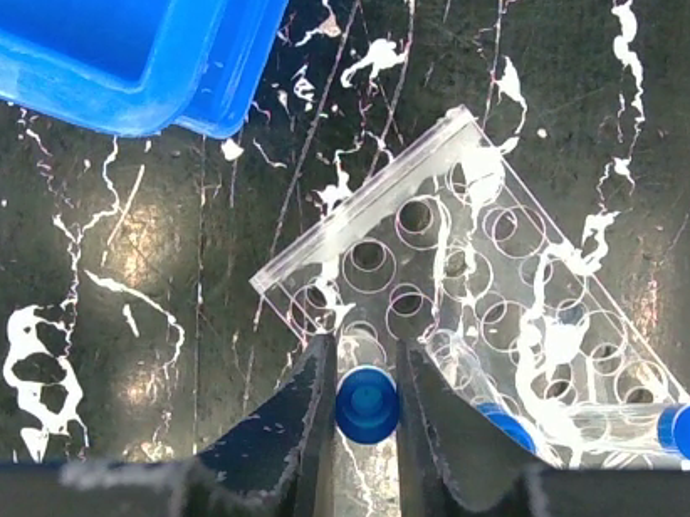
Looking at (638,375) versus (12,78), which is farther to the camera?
(638,375)

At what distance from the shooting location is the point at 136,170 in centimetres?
21.3

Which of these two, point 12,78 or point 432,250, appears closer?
point 12,78

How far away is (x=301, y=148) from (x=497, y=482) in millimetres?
154

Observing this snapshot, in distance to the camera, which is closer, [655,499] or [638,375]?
[655,499]

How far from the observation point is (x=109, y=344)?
22.0cm

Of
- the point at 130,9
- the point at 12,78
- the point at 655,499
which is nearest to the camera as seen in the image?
the point at 655,499

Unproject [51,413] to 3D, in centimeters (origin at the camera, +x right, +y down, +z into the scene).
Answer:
(-9.8, 5.2, 22.3)

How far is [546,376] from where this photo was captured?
0.22 meters

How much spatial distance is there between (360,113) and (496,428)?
0.450 feet

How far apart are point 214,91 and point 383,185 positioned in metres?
0.06

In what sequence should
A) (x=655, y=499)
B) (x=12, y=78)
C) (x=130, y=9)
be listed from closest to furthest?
(x=655, y=499), (x=12, y=78), (x=130, y=9)

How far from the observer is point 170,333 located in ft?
0.72

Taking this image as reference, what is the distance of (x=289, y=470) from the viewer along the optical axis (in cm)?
7.7

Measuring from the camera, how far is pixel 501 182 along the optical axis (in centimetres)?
21.0

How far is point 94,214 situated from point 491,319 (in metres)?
0.13

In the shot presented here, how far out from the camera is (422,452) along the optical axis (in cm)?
8.4

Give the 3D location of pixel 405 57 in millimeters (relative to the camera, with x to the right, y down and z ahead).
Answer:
(19, -63, 206)

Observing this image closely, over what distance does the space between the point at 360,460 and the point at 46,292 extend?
11.8cm

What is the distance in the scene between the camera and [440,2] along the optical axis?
0.20 metres

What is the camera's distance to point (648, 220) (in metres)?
0.21

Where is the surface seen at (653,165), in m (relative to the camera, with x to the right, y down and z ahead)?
(0.100, -0.030, 0.208)
